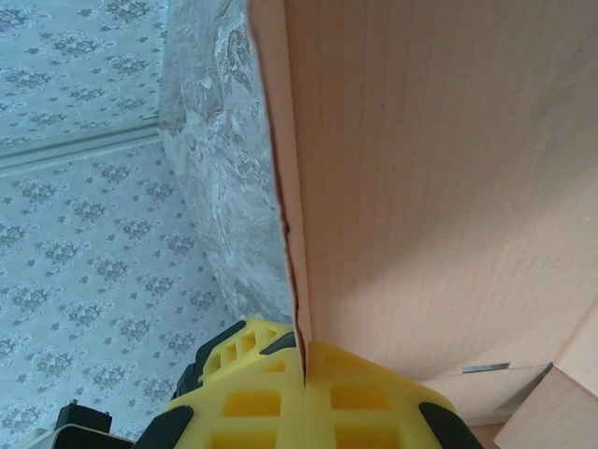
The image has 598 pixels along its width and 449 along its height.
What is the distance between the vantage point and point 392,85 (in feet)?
0.239

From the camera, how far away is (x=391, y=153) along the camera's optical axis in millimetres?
83

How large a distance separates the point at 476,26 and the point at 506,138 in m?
0.030

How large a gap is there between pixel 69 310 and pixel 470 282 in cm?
69.1

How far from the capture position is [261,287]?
0.464m

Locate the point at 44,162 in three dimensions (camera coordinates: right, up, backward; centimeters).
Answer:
(-46.0, 11.3, -65.0)

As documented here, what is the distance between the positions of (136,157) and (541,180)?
29.36 inches

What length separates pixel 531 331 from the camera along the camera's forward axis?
138 millimetres

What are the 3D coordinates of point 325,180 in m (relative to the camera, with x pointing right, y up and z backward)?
(0.006, 0.010, -0.082)

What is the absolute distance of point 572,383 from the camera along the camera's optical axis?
145 mm

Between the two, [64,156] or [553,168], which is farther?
[64,156]

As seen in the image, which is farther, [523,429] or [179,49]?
[179,49]

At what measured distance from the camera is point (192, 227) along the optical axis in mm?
734

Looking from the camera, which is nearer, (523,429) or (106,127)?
(523,429)

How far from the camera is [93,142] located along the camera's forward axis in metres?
0.679

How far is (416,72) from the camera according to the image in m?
0.072

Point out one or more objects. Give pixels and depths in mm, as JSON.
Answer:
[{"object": "paper box", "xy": [448, 187], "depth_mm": 93}]

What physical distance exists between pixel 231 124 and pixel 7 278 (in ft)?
1.685
